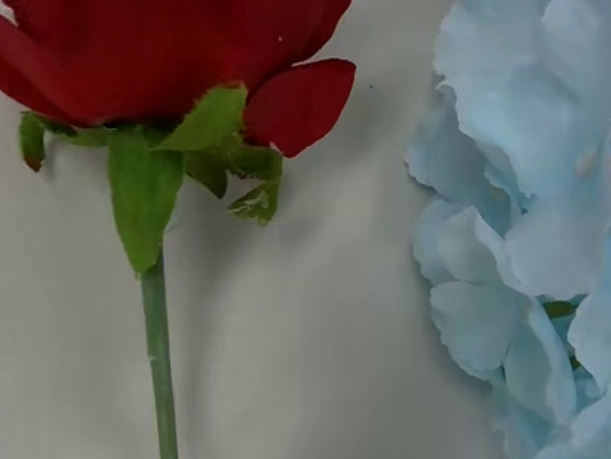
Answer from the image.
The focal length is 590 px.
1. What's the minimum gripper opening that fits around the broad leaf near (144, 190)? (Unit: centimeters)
1.3 centimeters
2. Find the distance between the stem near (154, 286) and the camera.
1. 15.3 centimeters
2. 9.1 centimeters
1. 15.3 centimeters
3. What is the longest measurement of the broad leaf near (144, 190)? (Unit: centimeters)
2.7 centimeters
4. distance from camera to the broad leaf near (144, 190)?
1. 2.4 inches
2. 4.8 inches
2. 4.8 inches
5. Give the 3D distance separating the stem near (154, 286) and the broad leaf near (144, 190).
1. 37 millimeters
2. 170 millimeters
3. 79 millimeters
1. 37 millimeters
